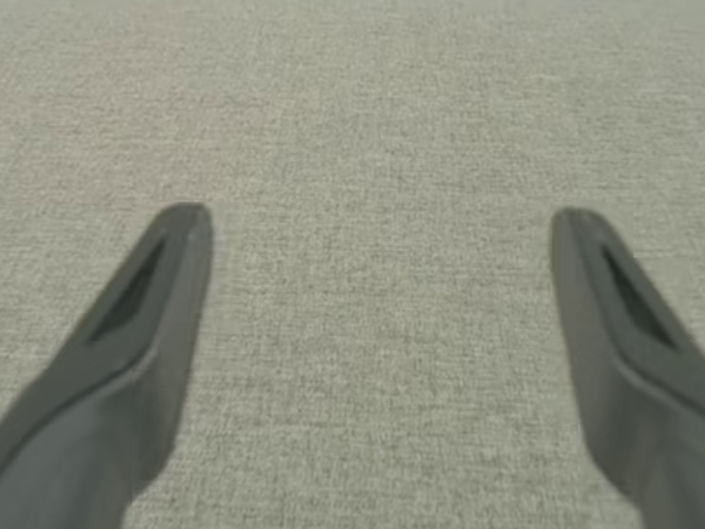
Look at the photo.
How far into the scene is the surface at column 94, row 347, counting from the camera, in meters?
about 0.082 meters
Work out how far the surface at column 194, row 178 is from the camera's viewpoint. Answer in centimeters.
about 28.6 centimeters
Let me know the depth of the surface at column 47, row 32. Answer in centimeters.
about 38.3 centimeters
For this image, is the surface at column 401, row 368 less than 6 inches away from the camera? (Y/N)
N
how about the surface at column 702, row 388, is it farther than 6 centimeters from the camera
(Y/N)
Y
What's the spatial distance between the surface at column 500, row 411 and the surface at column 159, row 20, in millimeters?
about 263 millimeters
